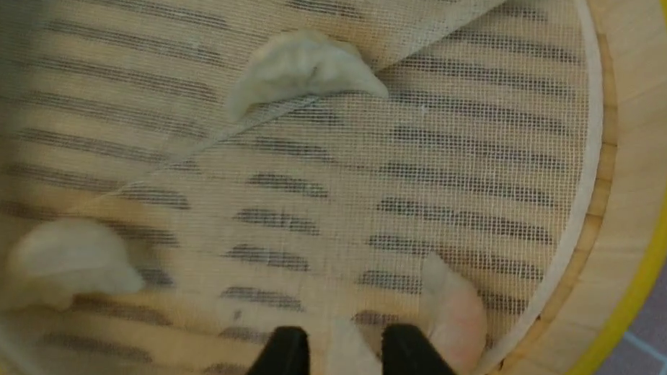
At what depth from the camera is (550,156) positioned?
25.1 centimetres

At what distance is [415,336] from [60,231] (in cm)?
16.1

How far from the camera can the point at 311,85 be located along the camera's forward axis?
0.824 feet

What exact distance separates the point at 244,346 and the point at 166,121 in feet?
0.29

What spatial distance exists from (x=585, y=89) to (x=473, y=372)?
11.5 centimetres

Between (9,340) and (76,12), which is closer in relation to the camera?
(9,340)

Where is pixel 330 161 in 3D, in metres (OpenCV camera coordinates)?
(-0.001, -0.010, 0.248)

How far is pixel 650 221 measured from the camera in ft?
0.75

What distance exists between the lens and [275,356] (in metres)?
0.10

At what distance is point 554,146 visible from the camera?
9.88 inches

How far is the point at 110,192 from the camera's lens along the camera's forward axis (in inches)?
9.47

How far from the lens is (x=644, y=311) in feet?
0.89

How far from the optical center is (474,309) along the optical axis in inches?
9.51

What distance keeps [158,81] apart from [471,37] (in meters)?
0.12

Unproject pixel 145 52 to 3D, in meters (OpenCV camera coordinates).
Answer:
(-0.072, -0.052, 0.252)

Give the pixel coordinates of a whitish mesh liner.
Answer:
(355,172)

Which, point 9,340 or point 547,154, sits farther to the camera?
point 547,154
